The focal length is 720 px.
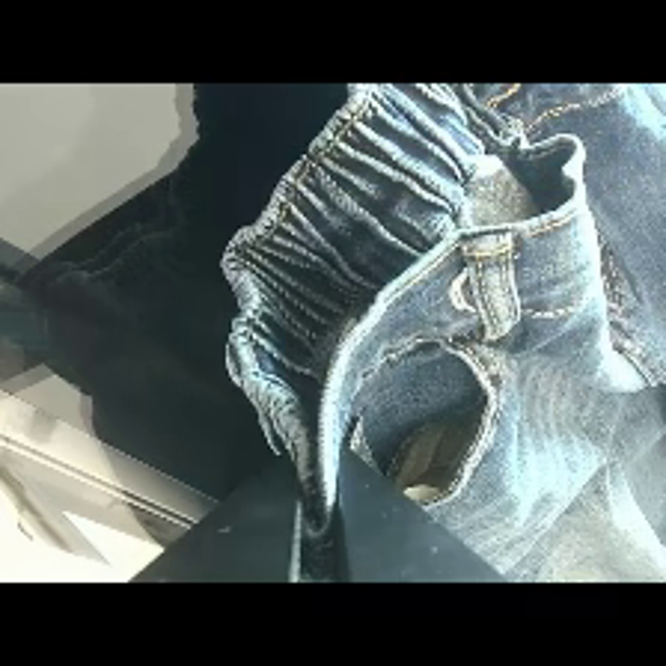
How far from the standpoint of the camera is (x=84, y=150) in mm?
170

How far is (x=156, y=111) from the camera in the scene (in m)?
0.178

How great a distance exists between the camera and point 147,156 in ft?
0.593

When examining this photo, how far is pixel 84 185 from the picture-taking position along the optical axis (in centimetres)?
17.3

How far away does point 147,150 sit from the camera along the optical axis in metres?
0.180
